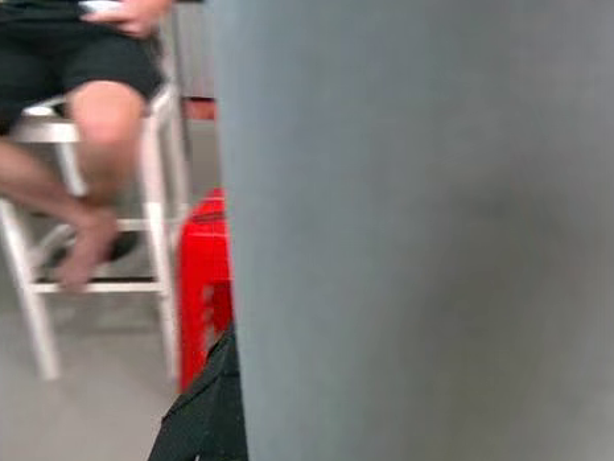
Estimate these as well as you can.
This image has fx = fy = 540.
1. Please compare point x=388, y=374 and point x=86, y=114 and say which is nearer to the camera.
point x=388, y=374
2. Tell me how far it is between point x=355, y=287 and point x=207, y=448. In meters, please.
0.031
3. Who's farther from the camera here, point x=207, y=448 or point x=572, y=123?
point x=207, y=448
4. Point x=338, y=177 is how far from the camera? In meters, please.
0.045
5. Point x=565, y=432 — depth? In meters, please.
0.049
